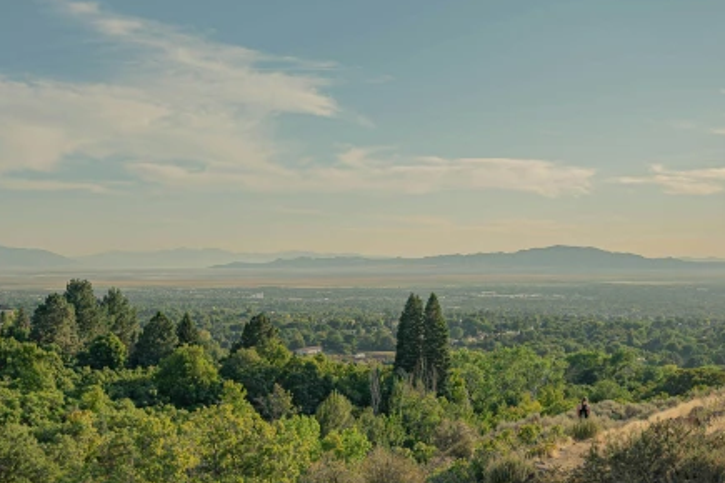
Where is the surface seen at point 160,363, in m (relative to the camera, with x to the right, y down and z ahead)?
(-18.23, 11.16, 56.13)

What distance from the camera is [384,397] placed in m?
53.1

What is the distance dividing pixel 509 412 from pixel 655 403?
14619 millimetres

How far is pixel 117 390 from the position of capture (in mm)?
51909

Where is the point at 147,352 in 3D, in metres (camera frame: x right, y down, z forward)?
(-21.63, 11.25, 62.46)

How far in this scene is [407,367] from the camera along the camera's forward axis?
54.7m

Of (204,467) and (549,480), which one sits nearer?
(549,480)

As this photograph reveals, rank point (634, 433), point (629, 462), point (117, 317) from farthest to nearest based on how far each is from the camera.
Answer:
point (117, 317)
point (634, 433)
point (629, 462)

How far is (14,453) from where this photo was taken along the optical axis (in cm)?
2960

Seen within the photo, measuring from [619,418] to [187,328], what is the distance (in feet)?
163

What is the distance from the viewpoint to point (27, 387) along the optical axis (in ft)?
158

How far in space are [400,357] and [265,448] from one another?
35680 millimetres

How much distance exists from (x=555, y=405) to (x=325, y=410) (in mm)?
16108

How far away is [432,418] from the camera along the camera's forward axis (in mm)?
43738

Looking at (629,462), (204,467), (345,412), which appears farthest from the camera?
(345,412)

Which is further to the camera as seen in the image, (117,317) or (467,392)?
(117,317)

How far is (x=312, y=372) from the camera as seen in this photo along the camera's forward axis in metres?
54.4

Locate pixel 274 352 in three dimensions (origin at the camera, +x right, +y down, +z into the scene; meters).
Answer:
(-8.41, 10.58, 59.28)

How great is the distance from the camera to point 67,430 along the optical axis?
36044 millimetres

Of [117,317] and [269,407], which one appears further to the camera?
[117,317]

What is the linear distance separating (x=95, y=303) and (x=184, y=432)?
5539cm

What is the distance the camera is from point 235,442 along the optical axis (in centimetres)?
2018

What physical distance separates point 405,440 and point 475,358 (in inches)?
952
